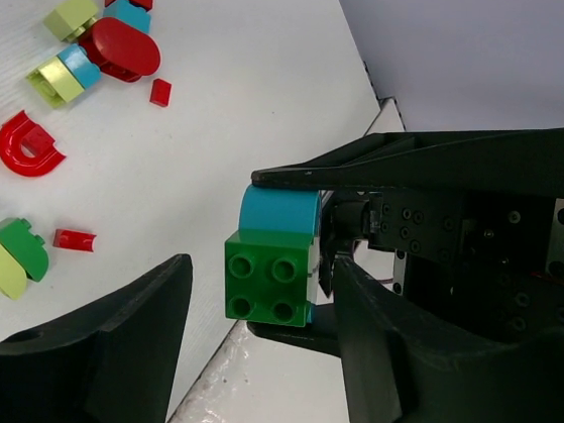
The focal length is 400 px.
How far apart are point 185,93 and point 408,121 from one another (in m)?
0.51

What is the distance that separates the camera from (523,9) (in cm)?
56.6

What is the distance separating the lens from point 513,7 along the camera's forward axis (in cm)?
56.9

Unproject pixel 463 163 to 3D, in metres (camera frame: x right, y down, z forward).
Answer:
(0.066, -0.018, 0.144)

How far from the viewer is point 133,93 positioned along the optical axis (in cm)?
38.1

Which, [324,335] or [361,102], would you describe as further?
[361,102]

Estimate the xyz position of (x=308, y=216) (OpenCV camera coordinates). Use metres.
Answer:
(0.010, 0.002, 0.158)

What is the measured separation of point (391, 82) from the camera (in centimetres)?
74.7

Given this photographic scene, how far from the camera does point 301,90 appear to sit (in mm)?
567

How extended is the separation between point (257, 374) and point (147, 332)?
44.7cm

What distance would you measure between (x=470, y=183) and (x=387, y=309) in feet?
0.24

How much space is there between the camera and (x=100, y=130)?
35.7 cm

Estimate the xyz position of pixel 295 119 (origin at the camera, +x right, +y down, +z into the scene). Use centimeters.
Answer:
(1.8, -12.9, 55.9)

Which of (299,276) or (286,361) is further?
(286,361)

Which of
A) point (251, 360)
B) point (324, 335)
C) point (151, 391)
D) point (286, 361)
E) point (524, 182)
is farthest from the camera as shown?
point (286, 361)

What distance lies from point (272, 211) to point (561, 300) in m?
0.11

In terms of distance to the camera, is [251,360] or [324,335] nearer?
[324,335]

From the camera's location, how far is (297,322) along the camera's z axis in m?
0.15

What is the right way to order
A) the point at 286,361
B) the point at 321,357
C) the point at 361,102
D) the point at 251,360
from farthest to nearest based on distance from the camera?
the point at 361,102
the point at 321,357
the point at 286,361
the point at 251,360

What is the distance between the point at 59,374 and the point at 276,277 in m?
0.09

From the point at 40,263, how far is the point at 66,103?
139 mm

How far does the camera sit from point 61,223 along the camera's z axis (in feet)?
1.09

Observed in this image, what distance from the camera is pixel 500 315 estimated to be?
158mm
